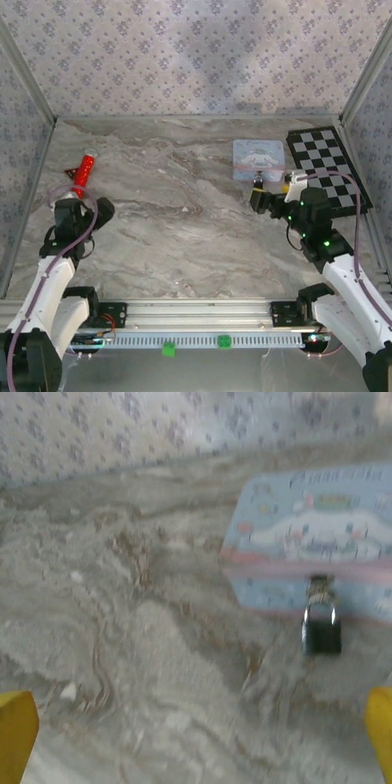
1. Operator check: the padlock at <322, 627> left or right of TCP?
right
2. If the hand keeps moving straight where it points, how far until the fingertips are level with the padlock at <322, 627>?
approx. 16.6 cm
